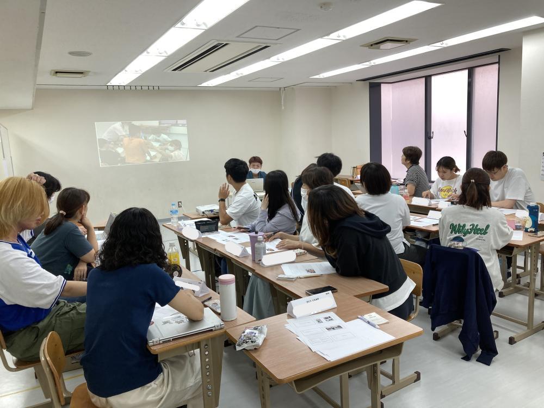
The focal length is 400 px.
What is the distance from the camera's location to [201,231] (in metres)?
4.02

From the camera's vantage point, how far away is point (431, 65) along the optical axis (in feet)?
22.0

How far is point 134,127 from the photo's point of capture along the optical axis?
8180 millimetres

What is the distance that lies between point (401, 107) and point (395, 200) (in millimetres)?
5697

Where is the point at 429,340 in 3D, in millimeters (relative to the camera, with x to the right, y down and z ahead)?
(1241, 1074, 3182)

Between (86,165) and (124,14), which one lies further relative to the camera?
(86,165)

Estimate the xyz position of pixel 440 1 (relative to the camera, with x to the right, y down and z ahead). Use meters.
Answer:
(1.44, -1.72, 3.43)

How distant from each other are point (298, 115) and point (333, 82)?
1140 mm

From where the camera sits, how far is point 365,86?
8430mm

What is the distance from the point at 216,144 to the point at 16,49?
590cm

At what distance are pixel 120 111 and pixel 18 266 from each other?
22.0ft

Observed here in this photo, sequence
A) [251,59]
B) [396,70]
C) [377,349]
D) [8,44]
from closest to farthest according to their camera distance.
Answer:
[377,349], [8,44], [251,59], [396,70]

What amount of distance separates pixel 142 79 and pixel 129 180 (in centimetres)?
230

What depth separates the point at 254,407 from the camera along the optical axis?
2482 millimetres

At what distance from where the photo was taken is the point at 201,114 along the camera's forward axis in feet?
28.6

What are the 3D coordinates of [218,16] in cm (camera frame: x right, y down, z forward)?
(-47, -166, 356)

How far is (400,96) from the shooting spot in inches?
332

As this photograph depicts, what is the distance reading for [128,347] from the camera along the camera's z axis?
169cm

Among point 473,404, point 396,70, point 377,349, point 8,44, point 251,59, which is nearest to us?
point 377,349

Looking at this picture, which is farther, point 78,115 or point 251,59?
point 78,115

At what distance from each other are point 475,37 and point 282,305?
14.0 ft

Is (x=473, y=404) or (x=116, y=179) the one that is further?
(x=116, y=179)

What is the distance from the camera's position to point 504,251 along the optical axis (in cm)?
333
